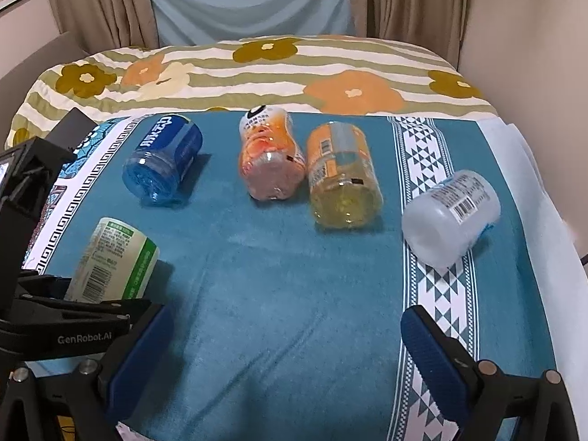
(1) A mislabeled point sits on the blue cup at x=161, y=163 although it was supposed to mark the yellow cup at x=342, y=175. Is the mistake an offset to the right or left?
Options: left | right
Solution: left
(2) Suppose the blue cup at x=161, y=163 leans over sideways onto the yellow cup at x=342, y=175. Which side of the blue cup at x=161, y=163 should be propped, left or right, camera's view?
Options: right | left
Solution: right
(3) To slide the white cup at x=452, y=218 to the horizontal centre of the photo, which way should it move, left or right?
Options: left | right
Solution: left
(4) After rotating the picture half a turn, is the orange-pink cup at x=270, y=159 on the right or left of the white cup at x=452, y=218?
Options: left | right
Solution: right
